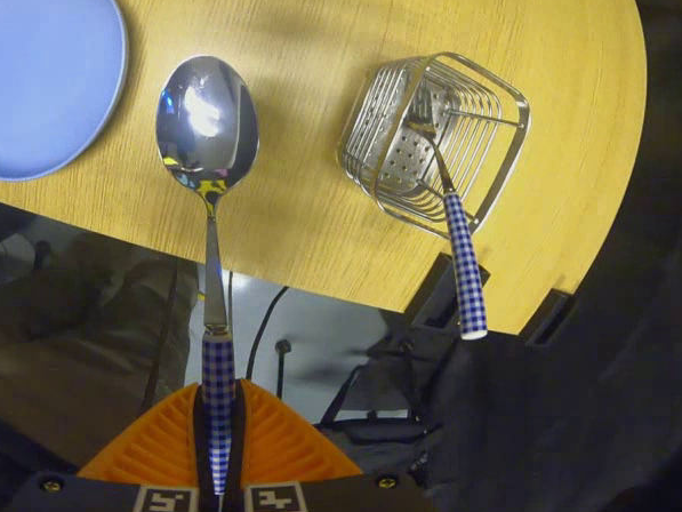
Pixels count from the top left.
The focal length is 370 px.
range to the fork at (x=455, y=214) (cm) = 21
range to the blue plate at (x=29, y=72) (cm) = 18
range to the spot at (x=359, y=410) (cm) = 133
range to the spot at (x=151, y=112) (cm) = 23
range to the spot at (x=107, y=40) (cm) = 19
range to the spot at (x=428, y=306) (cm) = 35
